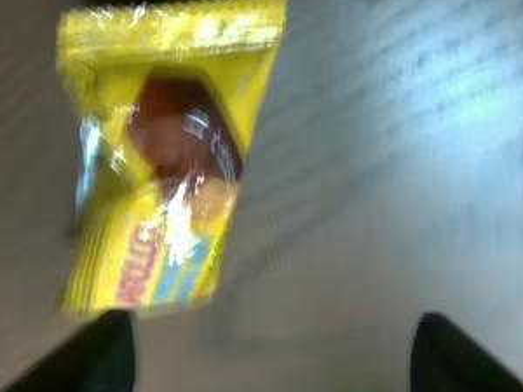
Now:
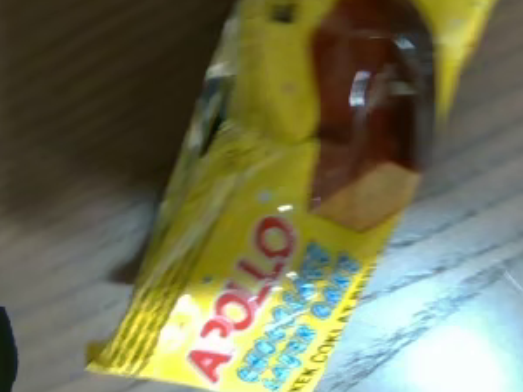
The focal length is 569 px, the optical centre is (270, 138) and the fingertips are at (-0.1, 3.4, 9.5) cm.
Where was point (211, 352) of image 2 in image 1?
[130, 291]
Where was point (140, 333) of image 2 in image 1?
[80, 289]
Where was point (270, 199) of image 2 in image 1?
[134, 218]
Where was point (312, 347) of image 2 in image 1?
[201, 274]
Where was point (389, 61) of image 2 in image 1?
[187, 129]
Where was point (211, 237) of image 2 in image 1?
[103, 243]
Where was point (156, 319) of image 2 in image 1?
[87, 282]
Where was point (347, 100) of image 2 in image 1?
[166, 154]
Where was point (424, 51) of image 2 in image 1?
[215, 116]
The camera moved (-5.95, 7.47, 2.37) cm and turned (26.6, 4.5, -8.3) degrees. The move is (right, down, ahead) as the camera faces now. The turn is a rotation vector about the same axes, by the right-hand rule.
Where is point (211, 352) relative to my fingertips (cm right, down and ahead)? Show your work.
In image 1: (130, 291)
Lens distortion: small
Without the rotation = (130, 291) rotated by (-26.6, -4.5, 8.3) degrees = (-17, 617)
Parallax in y = 617 - 352 = 265 px
Pixels from centre = 617 - 138 = 479 px
Depth = (focal length * move down - pixels from centre * move ahead) / parallax = (569 * 7.47 - 479 * 2.37) / 265 = (4250.43 - 1135.23) / 265 = 3115.2 / 265 = 11.8 cm
Right of the camera = (x - centre x) * depth / focal length = (211 - 270) * 11.8 / 569 = -1.2 cm
Down from the camera = (y - centre y) * depth / focal length = (352 - 138) * 11.8 / 569 = 4.4 cm
Offset = (right, down, depth) - fingertips = (-1.2, 4.4, 11.8) - (-0.1, 3.4, 9.5) = (-1.1, 1.0, 2.3) cm
Would the fingertips close on that exact spot? no
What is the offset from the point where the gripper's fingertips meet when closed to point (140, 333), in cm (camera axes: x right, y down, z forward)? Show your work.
In image 1: (80, 289)
Lens distortion: small
Without the rotation = (80, 289) rotated by (-26.6, -4.5, 8.3) degrees = (-83, 606)
Parallax in y = 606 - 333 = 273 px
Pixels from centre = 606 - 138 = 468 px
Depth = (focal length * move down - pixels from centre * move ahead) / parallax = (569 * 7.47 - 468 * 2.37) / 273 = (4250.43 - 1109.16) / 273 = 3141.27 / 273 = 11.5 cm
Right of the camera = (x - centre x) * depth / focal length = (140 - 270) * 11.5 / 569 = -2.6 cm
Down from the camera = (y - centre y) * depth / focal length = (333 - 138) * 11.5 / 569 = 3.9 cm
Offset = (right, down, depth) - fingertips = (-2.6, 3.9, 11.5) - (-0.1, 3.4, 9.5) = (-2.5, 0.5, 2.0) cm
Would the fingertips close on that exact spot? no
